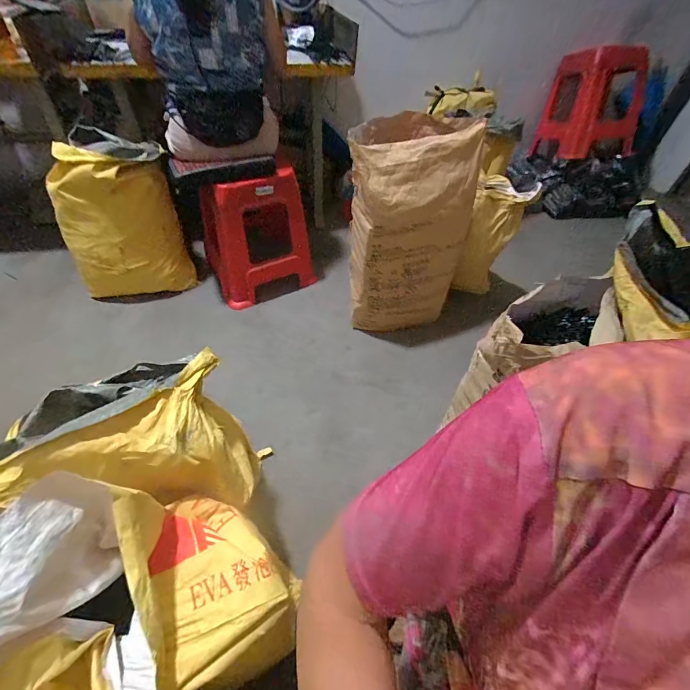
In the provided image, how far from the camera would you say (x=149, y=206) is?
126.5 centimetres

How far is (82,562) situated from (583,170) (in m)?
2.510

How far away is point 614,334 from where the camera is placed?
847 millimetres

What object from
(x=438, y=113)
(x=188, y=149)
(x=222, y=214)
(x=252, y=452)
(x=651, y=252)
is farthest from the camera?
(x=438, y=113)

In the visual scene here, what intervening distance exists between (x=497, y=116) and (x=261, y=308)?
1735 millimetres

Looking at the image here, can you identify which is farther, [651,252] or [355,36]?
[355,36]

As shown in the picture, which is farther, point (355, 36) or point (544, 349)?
point (355, 36)

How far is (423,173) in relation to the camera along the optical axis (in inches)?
41.41

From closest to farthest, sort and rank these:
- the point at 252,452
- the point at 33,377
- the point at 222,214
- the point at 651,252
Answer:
the point at 651,252, the point at 252,452, the point at 222,214, the point at 33,377

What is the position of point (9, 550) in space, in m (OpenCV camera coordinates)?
(-0.382, 0.234, 0.403)

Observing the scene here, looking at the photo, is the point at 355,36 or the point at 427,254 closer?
the point at 427,254

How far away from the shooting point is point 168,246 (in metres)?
1.401

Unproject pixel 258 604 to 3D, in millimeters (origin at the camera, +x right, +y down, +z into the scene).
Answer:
(-129, 387, 527)

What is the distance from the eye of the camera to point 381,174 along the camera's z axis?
1.028 meters

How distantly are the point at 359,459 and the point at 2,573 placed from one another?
0.871m

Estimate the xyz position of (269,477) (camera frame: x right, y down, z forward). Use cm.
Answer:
(-22.5, 39.5, 105.3)

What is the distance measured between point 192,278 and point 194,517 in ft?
3.956

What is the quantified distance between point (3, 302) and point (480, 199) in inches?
81.50

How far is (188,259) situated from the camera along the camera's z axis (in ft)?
4.957

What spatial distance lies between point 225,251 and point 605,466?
1.490 metres

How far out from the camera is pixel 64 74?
3.922ft

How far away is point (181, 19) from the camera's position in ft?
3.015

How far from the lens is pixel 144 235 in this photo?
1.331m
